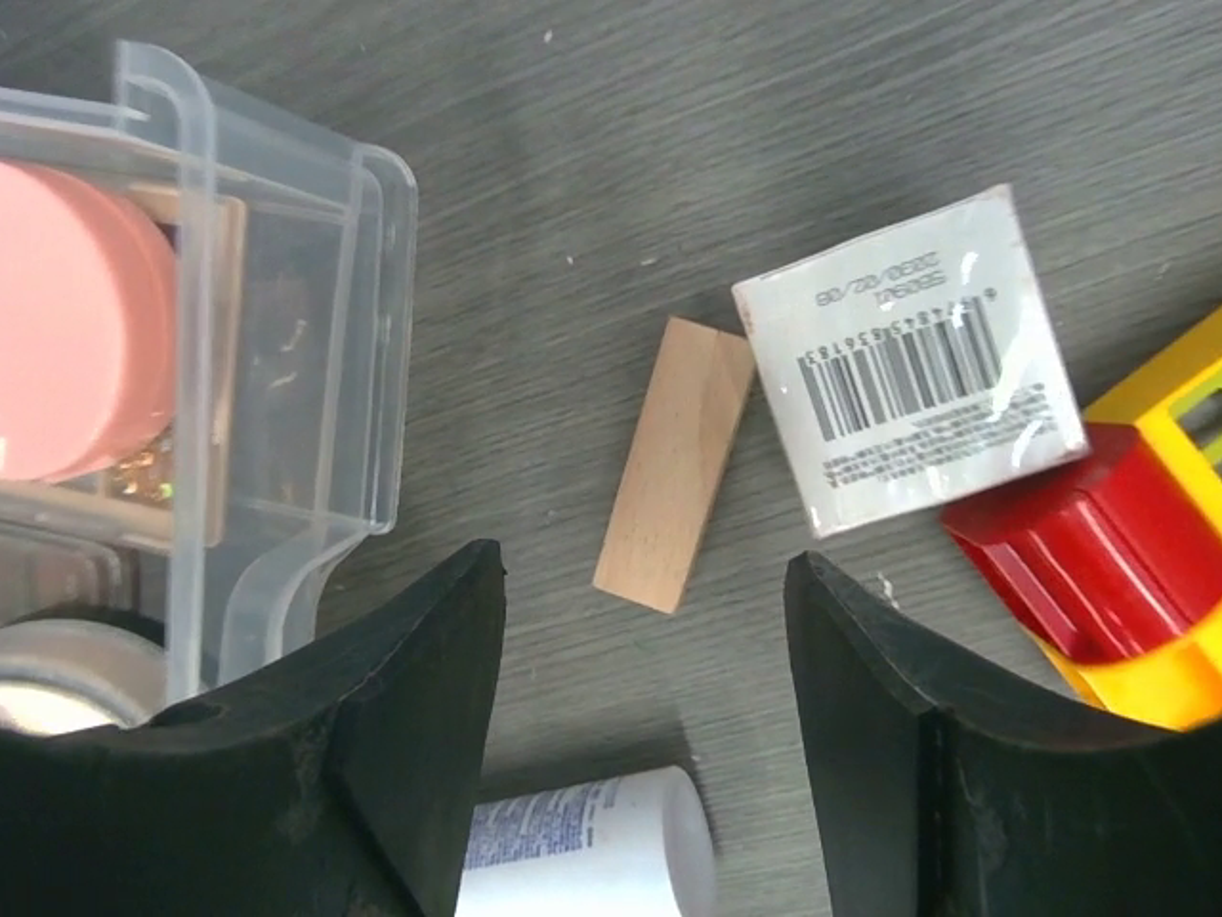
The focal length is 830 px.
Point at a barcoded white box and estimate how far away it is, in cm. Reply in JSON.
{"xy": [913, 373], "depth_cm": 16.6}
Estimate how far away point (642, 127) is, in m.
0.215
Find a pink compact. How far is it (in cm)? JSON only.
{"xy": [12, 258], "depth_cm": 13.6}
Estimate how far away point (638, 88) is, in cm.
21.3
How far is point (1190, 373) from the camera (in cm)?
16.5
